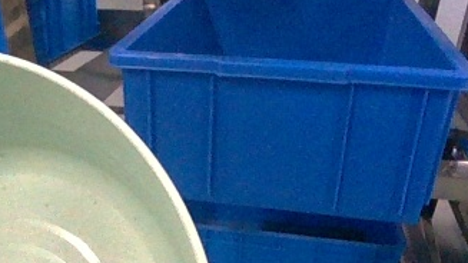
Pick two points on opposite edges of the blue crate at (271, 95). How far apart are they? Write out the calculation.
Physical span ≈ 32.5 cm
Endpoints: (123, 82), (453, 111)
Span in the image = sqrt((453 - 123)^2 + (111 - 82)^2) = 331 px
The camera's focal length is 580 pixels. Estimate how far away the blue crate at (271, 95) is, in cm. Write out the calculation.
Depth = focal length * physical span / span in the image = 580 * 32.5 / 331 = 56.9 cm
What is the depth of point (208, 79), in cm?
57.4
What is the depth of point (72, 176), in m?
0.141
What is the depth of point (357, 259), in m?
0.994
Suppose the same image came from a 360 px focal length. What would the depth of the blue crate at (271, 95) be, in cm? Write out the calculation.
Depth = focal length * physical span / span in the image = 360 * 32.5 / 331 = 35.3 cm
